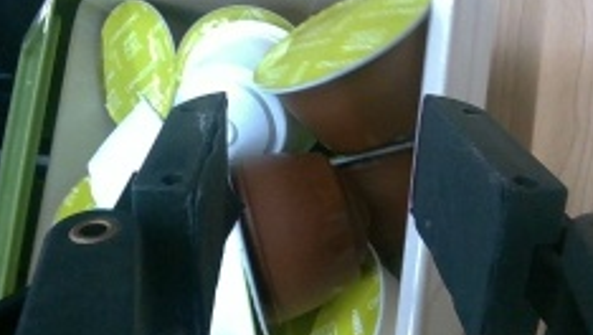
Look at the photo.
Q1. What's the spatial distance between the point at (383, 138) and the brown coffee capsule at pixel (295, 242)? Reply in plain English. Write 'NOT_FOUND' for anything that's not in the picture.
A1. As the crow flies, the point at (383, 138) to the brown coffee capsule at pixel (295, 242) is 0.038 metres.

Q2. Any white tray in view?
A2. yes

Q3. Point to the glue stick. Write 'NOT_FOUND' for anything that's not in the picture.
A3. NOT_FOUND

